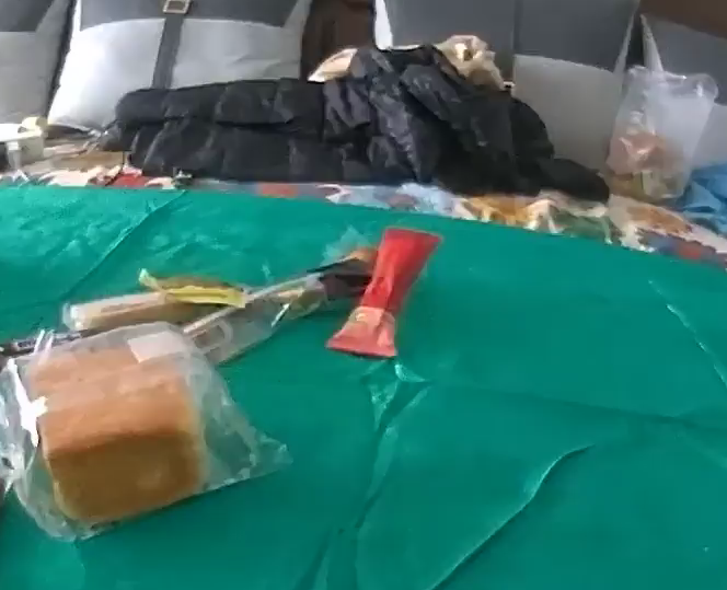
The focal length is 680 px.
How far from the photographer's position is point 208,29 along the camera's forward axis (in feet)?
4.461

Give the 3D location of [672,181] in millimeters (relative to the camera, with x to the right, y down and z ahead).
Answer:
(637, -260, 1301)

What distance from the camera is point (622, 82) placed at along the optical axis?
4.526 ft

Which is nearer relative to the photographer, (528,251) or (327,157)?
(528,251)

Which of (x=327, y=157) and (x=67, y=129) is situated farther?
(x=67, y=129)

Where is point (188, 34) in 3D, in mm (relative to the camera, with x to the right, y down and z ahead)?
(-369, -574, 1355)

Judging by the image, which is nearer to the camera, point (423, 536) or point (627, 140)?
point (423, 536)

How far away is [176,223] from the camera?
24.49 inches

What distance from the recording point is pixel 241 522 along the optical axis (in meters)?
0.277

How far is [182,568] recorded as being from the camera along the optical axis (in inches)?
9.82

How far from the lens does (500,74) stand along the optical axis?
1.354 m

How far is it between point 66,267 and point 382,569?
0.384m

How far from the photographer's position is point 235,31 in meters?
1.369

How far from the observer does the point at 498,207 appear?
3.470ft

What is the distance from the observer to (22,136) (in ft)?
3.692

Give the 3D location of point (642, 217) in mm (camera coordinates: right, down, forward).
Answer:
(512, -160, 1182)

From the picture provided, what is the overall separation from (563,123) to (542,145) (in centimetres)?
16.5

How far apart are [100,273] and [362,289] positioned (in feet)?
0.690

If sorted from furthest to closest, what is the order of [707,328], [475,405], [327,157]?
[327,157] → [707,328] → [475,405]

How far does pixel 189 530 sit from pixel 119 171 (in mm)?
917

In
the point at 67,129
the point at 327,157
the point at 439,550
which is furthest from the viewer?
the point at 67,129

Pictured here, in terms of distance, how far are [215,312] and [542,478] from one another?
218 millimetres

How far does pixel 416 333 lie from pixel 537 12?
1.172 m
